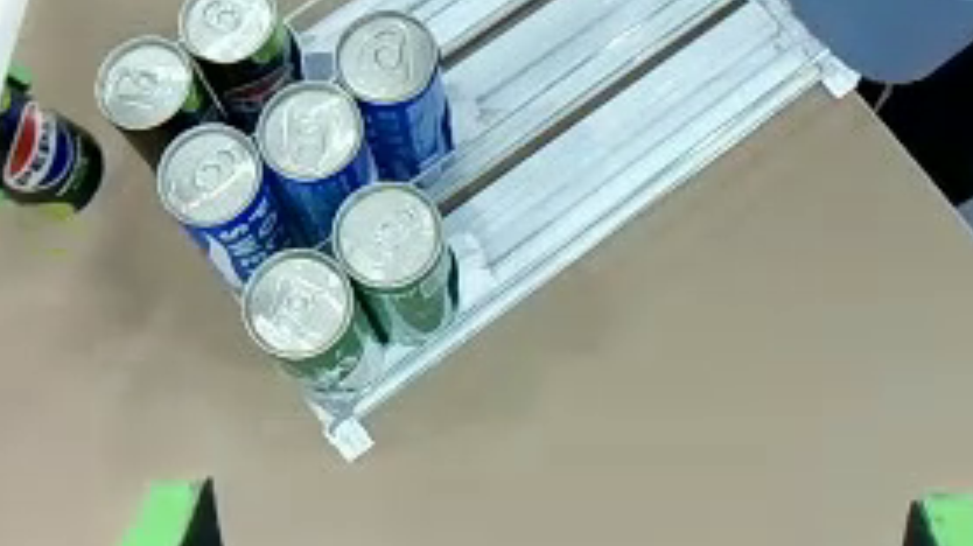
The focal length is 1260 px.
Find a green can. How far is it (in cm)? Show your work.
Pixel: (390, 243)
Edges: (357, 285), (442, 236)
Size in the image = sqrt((442 - 357)**2 + (285 - 236)**2) = 98 px
Physical size ~ 4.5 cm
Distance from the camera = focal length * physical size / size in the image = 1260 * 4.5 / 98 = 57.9 cm
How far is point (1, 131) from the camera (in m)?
0.546
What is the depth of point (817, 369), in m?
0.699
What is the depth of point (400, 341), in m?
0.683
